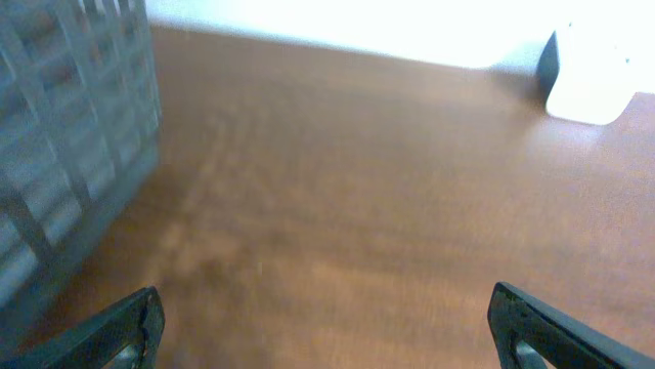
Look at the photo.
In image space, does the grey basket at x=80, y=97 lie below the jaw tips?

No

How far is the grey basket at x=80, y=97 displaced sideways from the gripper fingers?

Left by 13.8 cm

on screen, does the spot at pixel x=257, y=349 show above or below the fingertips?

Below

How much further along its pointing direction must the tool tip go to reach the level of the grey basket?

Roughly 11.5 cm

